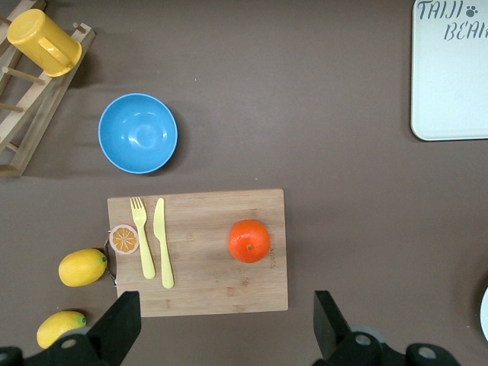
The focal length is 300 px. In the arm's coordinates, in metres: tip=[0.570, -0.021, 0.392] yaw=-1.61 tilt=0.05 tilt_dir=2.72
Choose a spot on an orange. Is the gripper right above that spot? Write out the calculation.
Orange: at (249, 243)
Where the gripper would land: (244, 192)
Offset right in the image ~ 0.008 m
Offset up in the image ~ -0.077 m
Image right, in the arm's axes = (cos(yaw), sin(yaw)) = (cos(-1.61), sin(-1.61)) = (-0.039, -0.999)
Image up, in the arm's axes = (-sin(yaw), cos(yaw)) = (0.999, -0.039)
Move = offset right * image right + offset up * image up = 0.008 * (-0.039, -0.999) + (-0.077) * (0.999, -0.039) = (-0.077, -0.005) m
New position = tip + move = (0.570, -0.021) + (-0.077, -0.005) = (0.493, -0.026) m
Length of the move = sqrt((-0.077)**2 + (-0.005)**2) = 0.077 m
Lined up (within 0.02 m)? 0.077 >= 0.02, so no
